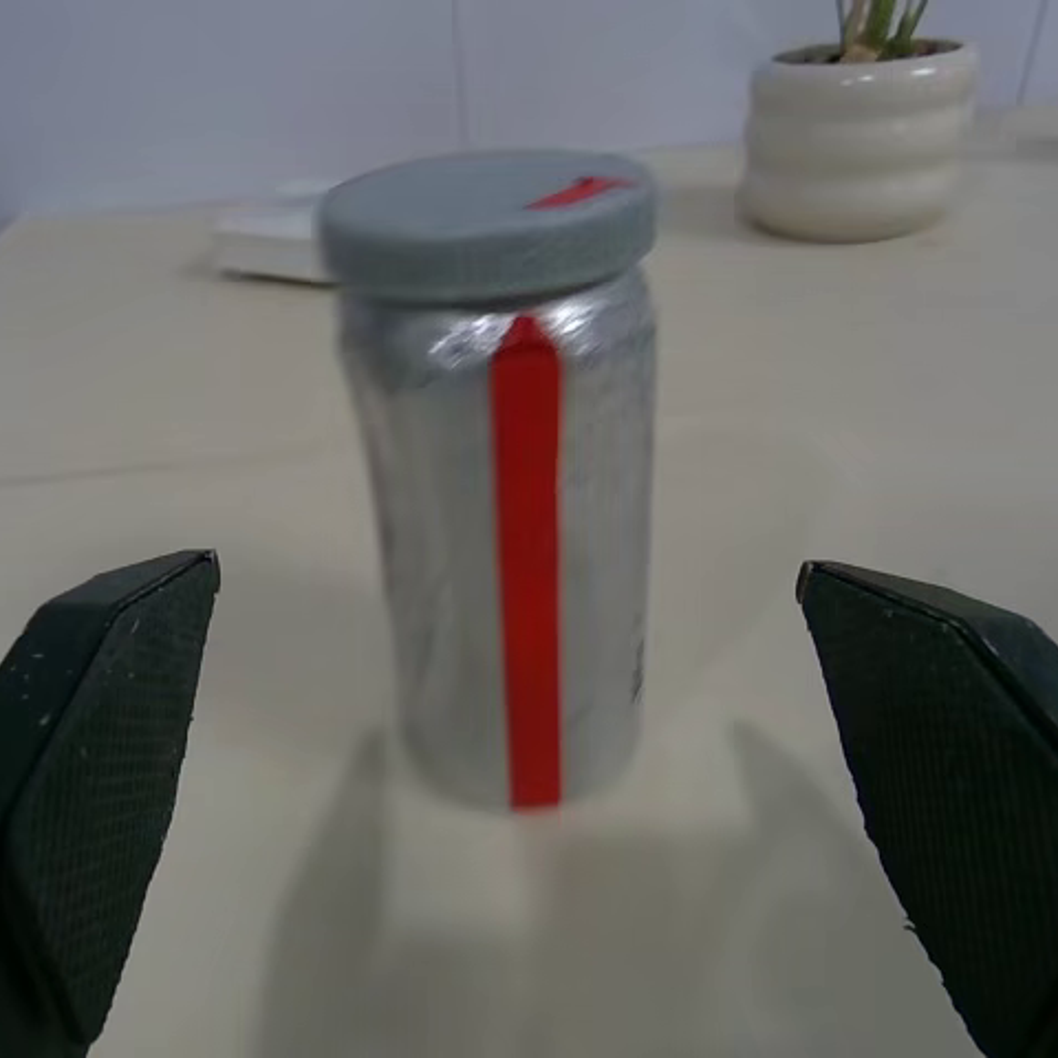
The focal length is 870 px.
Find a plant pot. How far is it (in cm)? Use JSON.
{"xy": [854, 137], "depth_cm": 41.8}
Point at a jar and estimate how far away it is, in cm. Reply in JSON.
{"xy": [508, 574], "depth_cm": 13.5}
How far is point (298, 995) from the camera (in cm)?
14.0
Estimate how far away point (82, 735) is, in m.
0.066
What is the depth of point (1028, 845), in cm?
6.4
